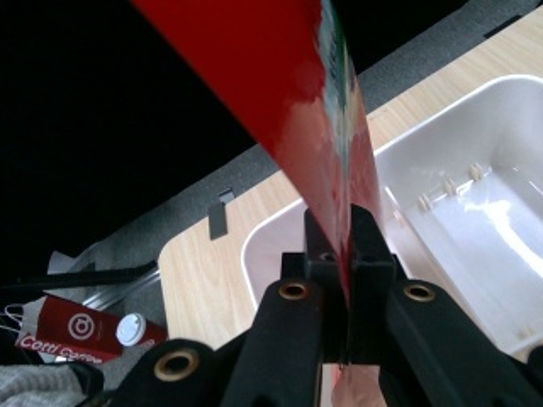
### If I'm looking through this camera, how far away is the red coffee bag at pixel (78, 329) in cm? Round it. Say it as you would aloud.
One hundred fourteen centimetres

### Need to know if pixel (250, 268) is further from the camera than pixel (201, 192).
Nope

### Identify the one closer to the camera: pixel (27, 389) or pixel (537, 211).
Pixel (537, 211)

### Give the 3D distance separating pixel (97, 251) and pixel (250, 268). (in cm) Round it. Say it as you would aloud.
One hundred forty-four centimetres

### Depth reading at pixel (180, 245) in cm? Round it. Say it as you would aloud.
Forty-four centimetres

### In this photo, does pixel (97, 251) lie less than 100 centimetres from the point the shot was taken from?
Nope

